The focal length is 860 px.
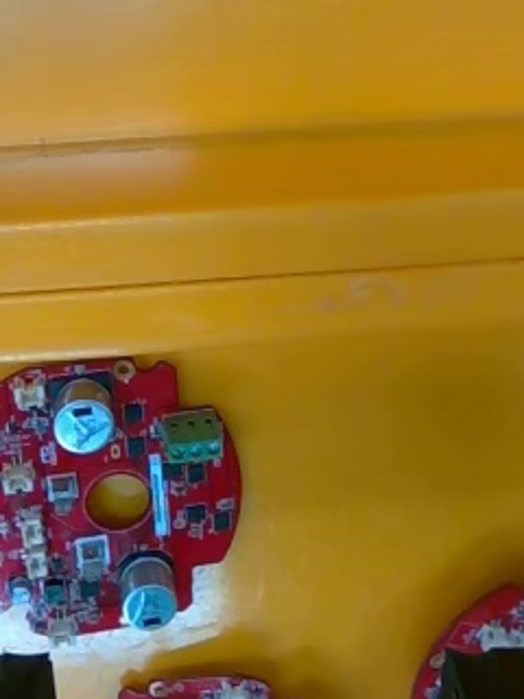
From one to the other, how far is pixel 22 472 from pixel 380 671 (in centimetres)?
14.1

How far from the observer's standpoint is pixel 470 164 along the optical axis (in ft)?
0.637

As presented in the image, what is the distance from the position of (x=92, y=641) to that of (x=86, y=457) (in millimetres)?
74

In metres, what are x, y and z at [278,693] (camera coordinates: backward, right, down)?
(-0.302, 0.005, 0.116)

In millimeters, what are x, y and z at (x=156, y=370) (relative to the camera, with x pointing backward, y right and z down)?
(-248, -30, 6)

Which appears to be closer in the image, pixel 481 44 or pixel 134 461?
pixel 481 44

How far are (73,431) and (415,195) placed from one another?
4.49 inches

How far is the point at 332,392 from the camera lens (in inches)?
10.15

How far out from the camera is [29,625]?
27.2cm

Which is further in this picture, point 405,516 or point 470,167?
point 405,516

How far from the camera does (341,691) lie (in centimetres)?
30.3

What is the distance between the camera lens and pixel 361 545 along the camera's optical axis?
28.0cm

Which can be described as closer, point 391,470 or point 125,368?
point 125,368

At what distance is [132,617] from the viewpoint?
0.258 meters

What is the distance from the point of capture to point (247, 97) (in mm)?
224

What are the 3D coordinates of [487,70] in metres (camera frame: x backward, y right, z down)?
(-0.225, 0.061, -0.075)

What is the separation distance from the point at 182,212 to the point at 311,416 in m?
0.104

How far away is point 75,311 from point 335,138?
8.9 centimetres

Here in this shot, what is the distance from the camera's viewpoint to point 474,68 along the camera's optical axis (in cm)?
22.5

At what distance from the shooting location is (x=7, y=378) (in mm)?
240

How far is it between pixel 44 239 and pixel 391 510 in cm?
15.2

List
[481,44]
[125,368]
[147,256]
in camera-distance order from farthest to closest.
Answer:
[125,368] → [481,44] → [147,256]

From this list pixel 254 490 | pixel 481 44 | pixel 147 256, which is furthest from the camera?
pixel 254 490
